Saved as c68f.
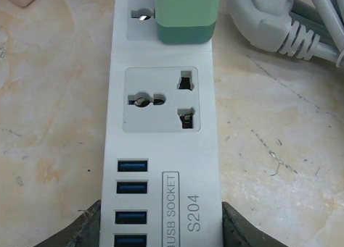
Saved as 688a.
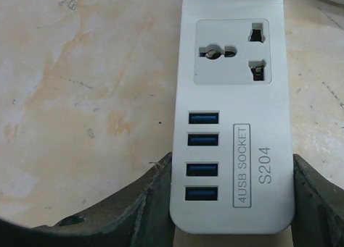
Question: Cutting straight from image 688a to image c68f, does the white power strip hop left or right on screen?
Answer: left

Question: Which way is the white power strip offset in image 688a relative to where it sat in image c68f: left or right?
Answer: right

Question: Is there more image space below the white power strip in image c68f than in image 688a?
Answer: no

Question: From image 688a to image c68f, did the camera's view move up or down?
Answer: up

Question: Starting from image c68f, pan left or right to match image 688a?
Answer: left

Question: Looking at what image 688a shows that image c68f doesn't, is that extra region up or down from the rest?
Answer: down

